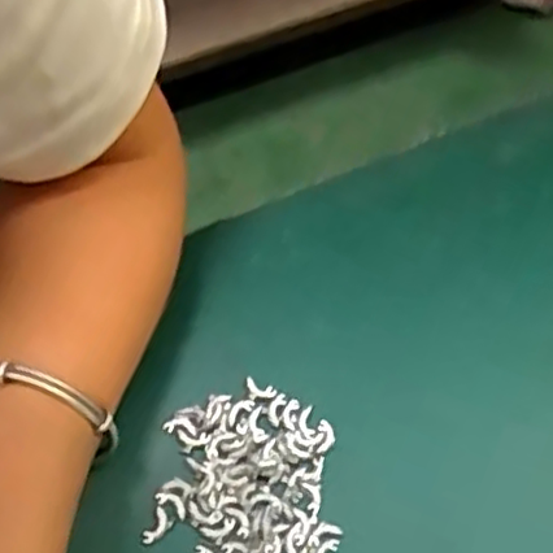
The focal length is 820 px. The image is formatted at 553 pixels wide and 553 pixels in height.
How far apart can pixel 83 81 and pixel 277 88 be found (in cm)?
99.3

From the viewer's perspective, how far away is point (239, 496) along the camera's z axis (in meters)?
0.323

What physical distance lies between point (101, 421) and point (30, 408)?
0.030m

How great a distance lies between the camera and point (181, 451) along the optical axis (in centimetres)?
33.3

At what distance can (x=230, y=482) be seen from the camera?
0.325 m

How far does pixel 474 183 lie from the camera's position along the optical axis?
1.275ft

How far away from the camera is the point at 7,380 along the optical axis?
0.280 metres

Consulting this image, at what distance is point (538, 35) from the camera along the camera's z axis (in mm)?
1311

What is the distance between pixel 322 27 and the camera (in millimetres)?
1130

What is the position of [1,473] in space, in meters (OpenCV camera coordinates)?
(-0.089, 0.064, 0.262)

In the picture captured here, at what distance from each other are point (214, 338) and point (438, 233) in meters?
0.115

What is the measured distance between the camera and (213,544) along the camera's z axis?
1.035 ft

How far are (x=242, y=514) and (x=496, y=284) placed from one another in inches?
6.20

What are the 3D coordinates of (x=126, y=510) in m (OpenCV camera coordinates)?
(-0.060, 0.094, 0.321)

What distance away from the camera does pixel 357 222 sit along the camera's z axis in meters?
0.385

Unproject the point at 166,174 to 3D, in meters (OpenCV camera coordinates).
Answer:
(-0.043, -0.040, 0.328)
